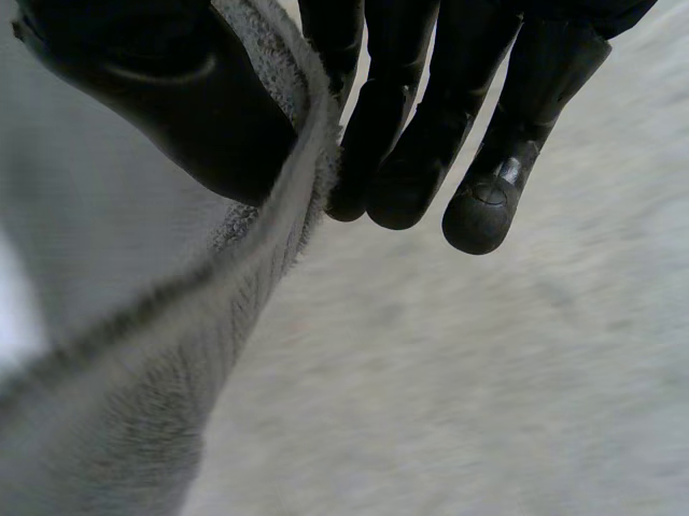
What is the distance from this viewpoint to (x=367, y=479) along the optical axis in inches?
18.71

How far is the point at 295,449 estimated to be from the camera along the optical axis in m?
0.497

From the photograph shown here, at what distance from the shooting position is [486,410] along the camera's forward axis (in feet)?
1.558

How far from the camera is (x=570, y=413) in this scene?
46.0 cm

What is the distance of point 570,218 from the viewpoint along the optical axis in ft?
1.685

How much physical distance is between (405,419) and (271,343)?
0.608 feet

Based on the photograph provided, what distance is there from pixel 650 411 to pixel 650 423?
0.039 ft

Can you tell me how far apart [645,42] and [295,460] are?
27.36 inches

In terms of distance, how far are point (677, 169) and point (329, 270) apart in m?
0.440

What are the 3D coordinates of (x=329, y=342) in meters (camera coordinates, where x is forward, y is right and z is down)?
(0.523, -0.013, 0.108)

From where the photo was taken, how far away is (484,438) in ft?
1.533

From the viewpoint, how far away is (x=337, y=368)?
513 millimetres

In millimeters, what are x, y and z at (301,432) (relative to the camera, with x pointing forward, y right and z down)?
(500, -46, 211)

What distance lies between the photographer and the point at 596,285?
19.27 inches

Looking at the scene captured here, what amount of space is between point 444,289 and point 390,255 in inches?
3.11

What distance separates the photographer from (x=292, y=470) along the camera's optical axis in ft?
1.610

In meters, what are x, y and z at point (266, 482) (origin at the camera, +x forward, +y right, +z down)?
(0.492, -0.087, 0.266)

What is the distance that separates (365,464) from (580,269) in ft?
1.111
